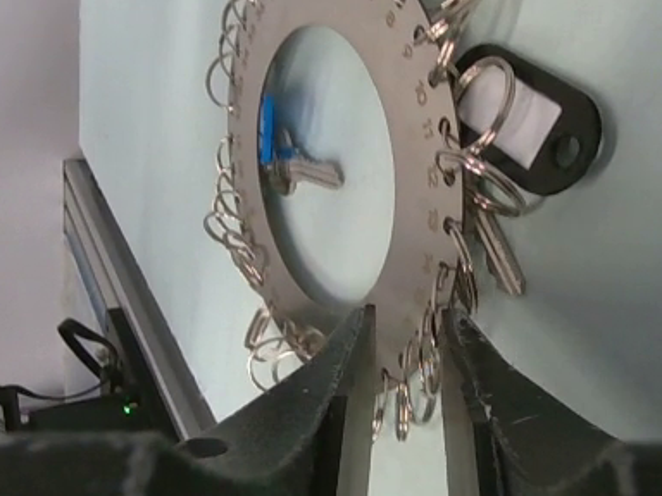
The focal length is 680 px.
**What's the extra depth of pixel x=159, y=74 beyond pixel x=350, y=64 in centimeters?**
About 17.0 cm.

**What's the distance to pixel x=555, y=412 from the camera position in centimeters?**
About 8.7 cm.

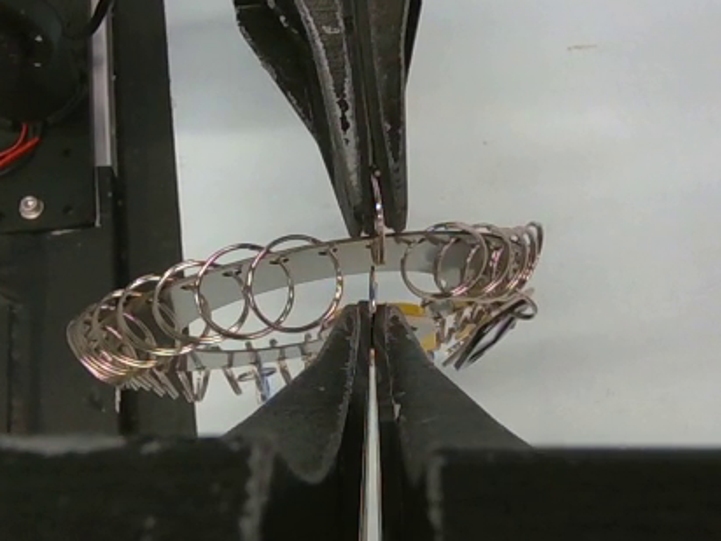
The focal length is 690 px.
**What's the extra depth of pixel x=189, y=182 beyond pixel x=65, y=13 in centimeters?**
About 8.9 cm.

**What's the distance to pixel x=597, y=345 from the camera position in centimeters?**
About 44.7 cm.

